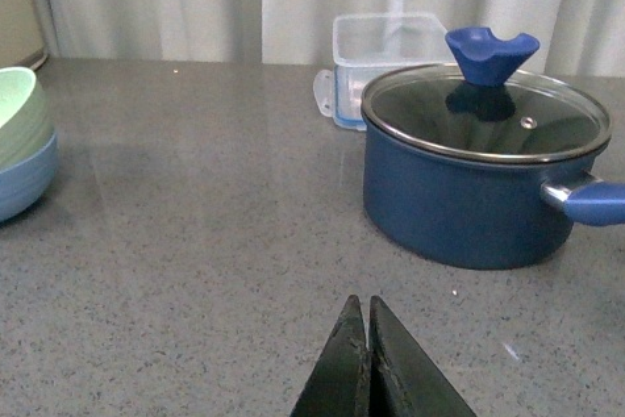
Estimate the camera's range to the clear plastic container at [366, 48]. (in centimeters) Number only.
69.2
